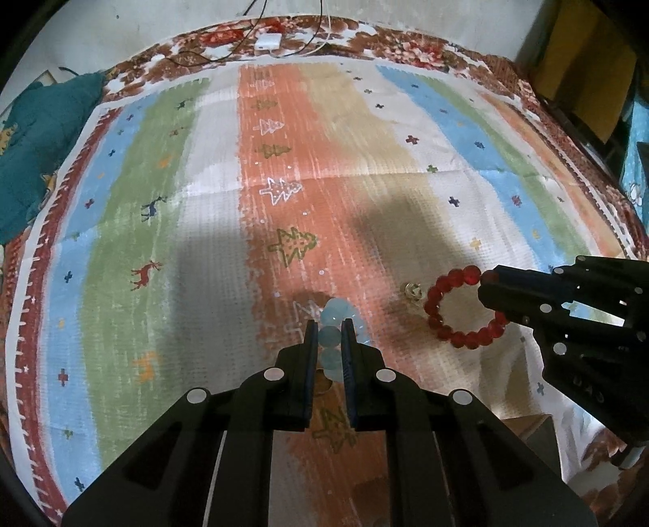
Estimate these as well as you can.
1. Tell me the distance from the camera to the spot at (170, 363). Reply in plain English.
The depth of the spot at (170, 363) is 15 centimeters.
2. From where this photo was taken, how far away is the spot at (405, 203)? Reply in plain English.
By my estimate, the spot at (405, 203) is 25 centimeters from the camera.
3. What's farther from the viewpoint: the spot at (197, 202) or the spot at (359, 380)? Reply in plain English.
Of the spot at (197, 202) and the spot at (359, 380), the more remote from the camera is the spot at (197, 202).
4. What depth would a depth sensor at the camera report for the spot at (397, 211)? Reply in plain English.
In camera coordinates, the spot at (397, 211) has a depth of 24 centimeters.
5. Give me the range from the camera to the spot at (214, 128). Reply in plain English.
In camera coordinates, the spot at (214, 128) has a depth of 29 centimeters.
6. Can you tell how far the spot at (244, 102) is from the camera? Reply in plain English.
In this image, the depth of the spot at (244, 102) is roughly 32 centimeters.
